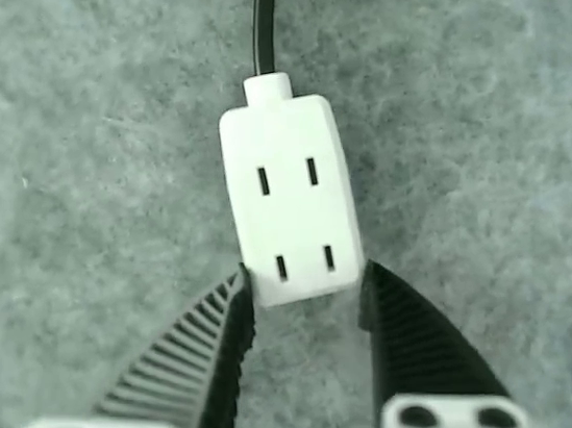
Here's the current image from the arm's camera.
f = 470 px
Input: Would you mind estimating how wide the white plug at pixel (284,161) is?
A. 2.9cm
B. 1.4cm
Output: A
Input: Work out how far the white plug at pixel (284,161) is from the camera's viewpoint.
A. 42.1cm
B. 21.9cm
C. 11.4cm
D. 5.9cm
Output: C
